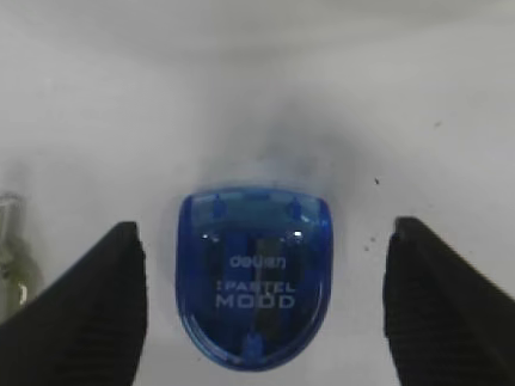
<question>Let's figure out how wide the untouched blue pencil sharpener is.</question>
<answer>3.6cm or so.</answer>
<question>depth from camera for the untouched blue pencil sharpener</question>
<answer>I'd say 13.4cm.</answer>
